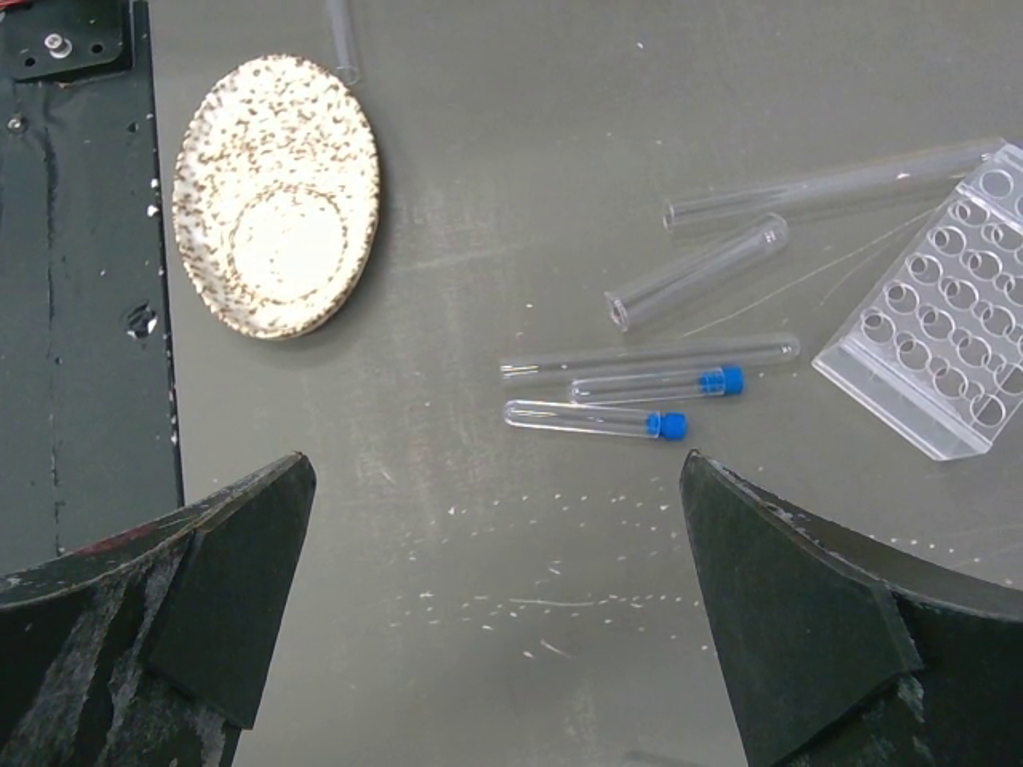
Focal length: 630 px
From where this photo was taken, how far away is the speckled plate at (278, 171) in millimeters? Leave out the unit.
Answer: 345
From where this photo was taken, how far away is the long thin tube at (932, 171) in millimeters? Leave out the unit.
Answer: 330
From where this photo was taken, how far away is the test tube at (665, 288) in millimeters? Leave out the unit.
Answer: 324
